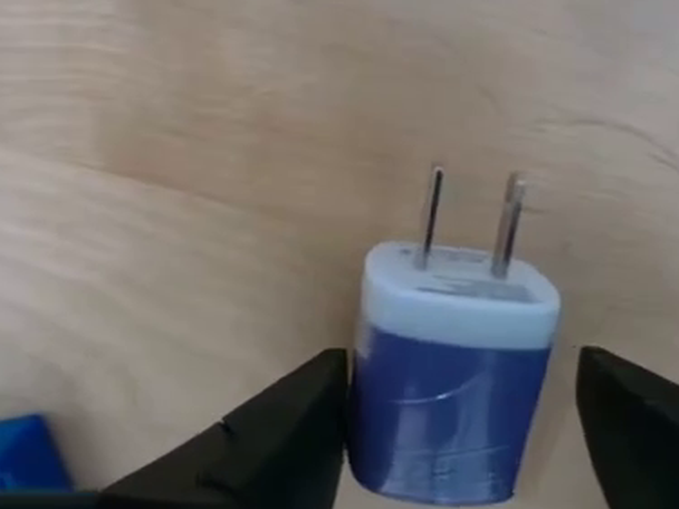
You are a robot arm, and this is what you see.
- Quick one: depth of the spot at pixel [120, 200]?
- 4.4 inches or so.
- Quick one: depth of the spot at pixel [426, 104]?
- 4.1 inches or so.
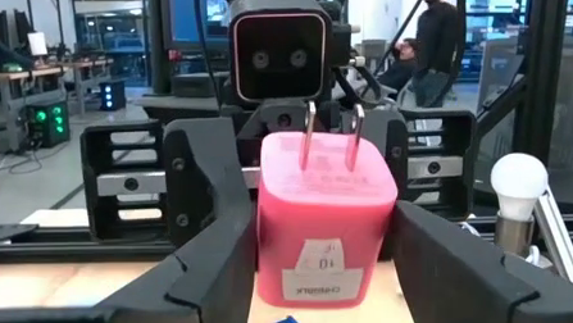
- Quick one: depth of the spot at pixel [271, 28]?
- 7.7 inches or so.
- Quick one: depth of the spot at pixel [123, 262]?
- 21.7 inches or so.
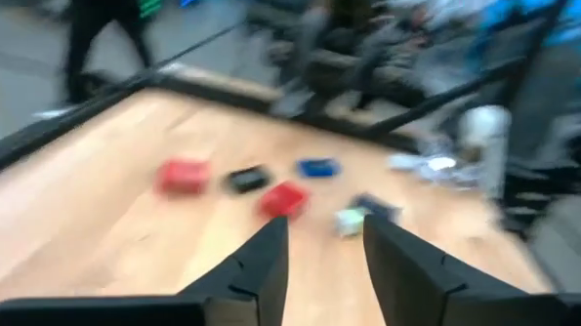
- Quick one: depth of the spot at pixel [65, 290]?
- 10.9 inches or so.
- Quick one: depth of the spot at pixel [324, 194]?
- 19.3 inches or so.
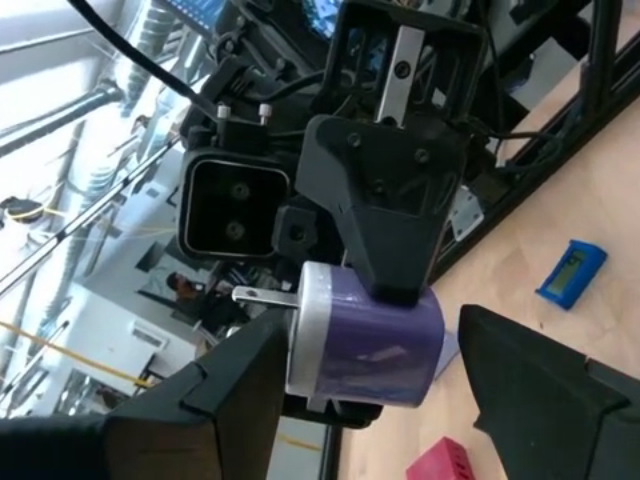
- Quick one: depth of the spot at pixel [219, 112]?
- 9.1 inches or so.
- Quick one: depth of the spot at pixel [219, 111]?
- 9.1 inches or so.
